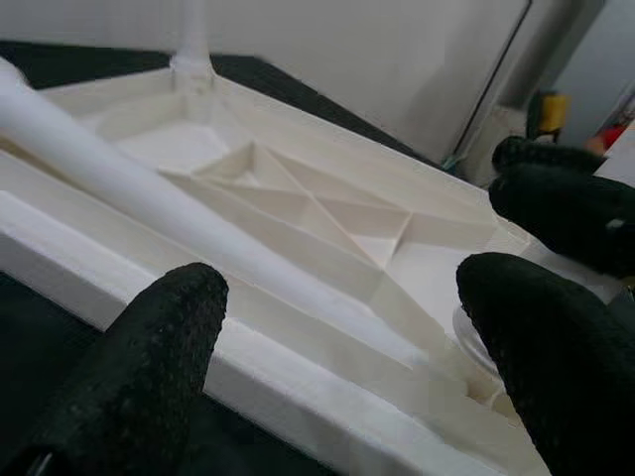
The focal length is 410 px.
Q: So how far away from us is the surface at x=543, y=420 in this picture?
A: 6.8 cm
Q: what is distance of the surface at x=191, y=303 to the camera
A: 8.0 cm
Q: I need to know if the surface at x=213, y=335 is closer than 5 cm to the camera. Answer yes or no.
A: No
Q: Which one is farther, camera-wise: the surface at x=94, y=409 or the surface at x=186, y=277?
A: The surface at x=186, y=277
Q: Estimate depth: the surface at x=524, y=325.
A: 7.6 cm
